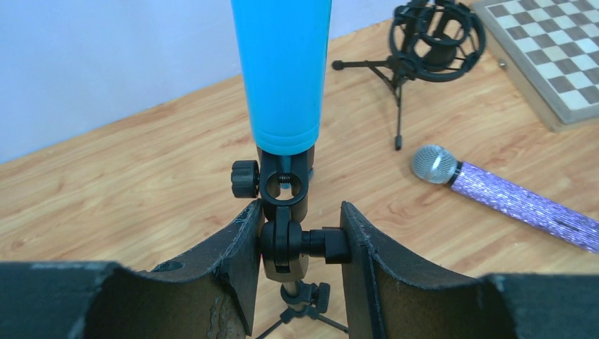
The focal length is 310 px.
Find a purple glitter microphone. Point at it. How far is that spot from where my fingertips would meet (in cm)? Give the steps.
Where the fingertips would meet: at (302, 208), depth ≈ 14.9 cm
Purple glitter microphone: at (437, 169), depth ≈ 39.2 cm
Ahead = object depth - fingertip depth = 39.2 - 14.9 = 24.3 cm
Right of the fingertips ≈ 17.2 cm
Down from the fingertips ≈ -2.2 cm
Total distance = sqrt(ahead^2 + right^2 + down^2) = sqrt(24.3^2 + 17.2^2 + (-2.2)^2) = 29.9 cm
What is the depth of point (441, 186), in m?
0.43
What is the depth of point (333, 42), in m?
0.57
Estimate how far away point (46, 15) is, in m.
0.35
